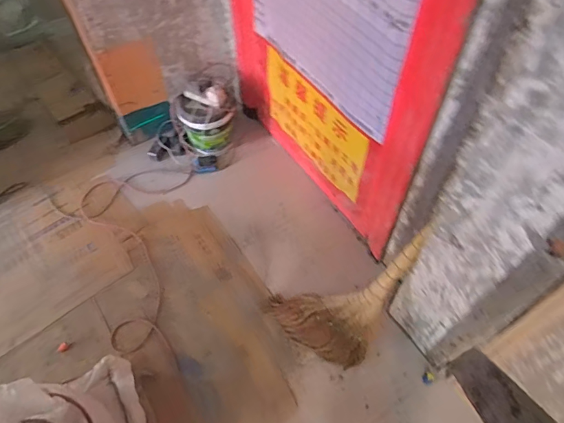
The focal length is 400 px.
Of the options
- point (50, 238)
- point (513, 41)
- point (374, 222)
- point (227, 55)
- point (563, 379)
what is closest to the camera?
point (513, 41)

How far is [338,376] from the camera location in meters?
1.302

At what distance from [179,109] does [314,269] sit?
0.865 meters

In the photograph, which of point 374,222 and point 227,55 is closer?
point 374,222

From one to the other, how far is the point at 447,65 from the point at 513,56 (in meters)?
0.157

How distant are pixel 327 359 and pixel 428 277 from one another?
0.453 metres

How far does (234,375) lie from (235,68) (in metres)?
1.314

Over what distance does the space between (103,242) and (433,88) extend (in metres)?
1.324

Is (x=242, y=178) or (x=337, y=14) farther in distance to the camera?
(x=242, y=178)

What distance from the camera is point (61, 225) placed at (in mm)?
1654

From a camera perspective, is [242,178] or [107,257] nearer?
[107,257]

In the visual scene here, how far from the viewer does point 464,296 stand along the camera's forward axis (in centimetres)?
102.6

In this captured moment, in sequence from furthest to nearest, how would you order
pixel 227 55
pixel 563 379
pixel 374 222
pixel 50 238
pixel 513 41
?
pixel 227 55, pixel 50 238, pixel 374 222, pixel 563 379, pixel 513 41

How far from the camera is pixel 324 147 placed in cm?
153.1

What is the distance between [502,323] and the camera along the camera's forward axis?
3.195 ft

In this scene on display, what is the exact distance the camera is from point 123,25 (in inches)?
58.67

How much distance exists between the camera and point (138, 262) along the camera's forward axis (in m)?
1.568

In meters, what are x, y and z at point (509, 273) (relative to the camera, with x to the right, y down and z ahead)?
(0.477, 0.131, 0.845)

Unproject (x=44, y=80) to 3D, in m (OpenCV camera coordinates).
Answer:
(-1.190, -0.657, 2.049)

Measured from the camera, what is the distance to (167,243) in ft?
5.286

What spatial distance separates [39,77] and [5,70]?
21.6 centimetres

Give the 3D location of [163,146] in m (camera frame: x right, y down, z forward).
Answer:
(-0.532, -0.293, 1.833)

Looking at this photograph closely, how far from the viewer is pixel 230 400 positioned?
1.308 meters
